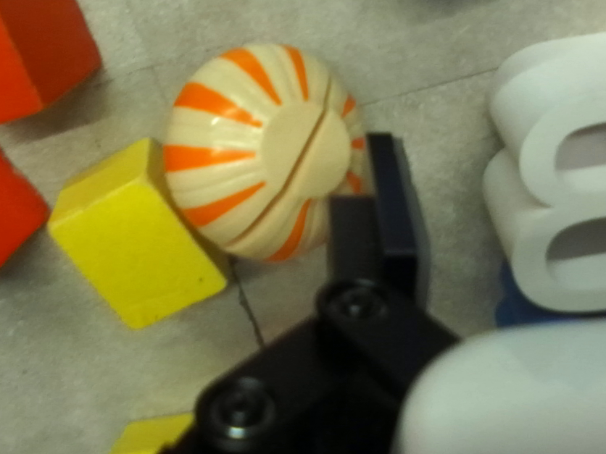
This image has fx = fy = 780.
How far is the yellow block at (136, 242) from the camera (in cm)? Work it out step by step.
True size ≈ 4.7 cm
Edge pixels: (92, 169), (176, 310)
Size in the image = √((176 - 92)² + (310 - 169)²) = 164 px
Depth = focal length · true size / size in the image = 780 · 4.7 / 164 = 22.4 cm
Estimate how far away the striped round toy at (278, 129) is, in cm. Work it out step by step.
True size ≈ 5.2 cm
Edge pixels: (202, 235), (325, 66)
Size in the image = √((325 - 202)² + (235 - 66)²) = 209 px
Depth = focal length · true size / size in the image = 780 · 5.2 / 209 = 19.4 cm
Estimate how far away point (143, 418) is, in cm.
28.0
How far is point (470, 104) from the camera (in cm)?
22.7
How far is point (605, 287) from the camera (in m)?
0.20
